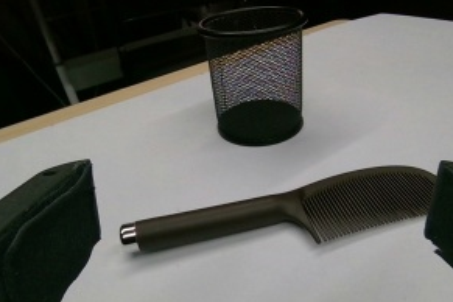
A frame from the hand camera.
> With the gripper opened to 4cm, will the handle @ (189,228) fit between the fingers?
Yes
